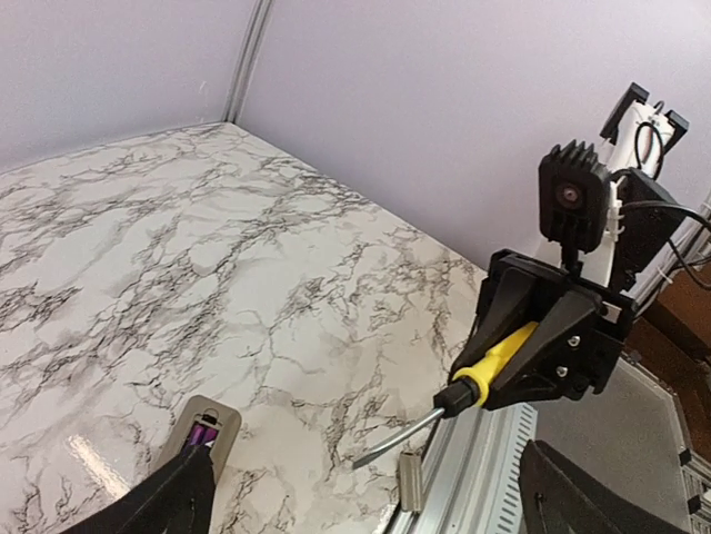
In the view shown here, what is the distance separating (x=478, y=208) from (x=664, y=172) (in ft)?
1.236

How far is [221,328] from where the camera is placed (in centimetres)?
37.1

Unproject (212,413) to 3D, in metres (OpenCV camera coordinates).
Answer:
(-0.121, 0.111, 0.274)

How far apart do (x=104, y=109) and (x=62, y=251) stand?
361mm

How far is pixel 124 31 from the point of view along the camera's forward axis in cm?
47.5

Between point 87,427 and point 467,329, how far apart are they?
0.486 m

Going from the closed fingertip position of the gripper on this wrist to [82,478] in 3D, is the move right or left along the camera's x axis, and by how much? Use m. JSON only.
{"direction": "left", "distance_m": 0.212}

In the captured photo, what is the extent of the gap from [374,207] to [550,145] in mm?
361

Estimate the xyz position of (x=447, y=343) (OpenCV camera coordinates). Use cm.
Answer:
(11.5, 9.2, 49.5)

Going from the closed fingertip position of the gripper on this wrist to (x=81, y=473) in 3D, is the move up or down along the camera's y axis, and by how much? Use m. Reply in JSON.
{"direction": "down", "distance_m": 0.097}

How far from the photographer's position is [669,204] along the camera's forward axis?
0.189 metres

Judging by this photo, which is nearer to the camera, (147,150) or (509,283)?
(509,283)

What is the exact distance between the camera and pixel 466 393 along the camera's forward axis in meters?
0.153

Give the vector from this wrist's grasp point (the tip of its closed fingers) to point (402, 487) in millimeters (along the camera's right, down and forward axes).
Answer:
(35, 139, 208)

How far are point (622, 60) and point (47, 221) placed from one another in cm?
92.4

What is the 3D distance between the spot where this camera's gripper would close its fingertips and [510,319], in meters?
0.128

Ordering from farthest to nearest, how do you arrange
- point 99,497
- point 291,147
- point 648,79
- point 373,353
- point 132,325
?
point 291,147
point 648,79
point 373,353
point 132,325
point 99,497

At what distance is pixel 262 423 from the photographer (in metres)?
0.309

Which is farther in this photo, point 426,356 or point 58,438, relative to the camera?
point 426,356

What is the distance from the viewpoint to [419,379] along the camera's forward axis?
16.64 inches

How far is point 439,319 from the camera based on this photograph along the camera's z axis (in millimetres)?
528

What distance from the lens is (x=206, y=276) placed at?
1.379 feet

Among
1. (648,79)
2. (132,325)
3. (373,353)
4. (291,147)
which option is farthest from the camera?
(291,147)

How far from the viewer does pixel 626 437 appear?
466mm

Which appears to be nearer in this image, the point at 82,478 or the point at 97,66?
the point at 82,478

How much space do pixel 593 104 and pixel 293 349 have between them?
630 millimetres

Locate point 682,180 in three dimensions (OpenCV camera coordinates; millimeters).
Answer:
(578, -170, 493)
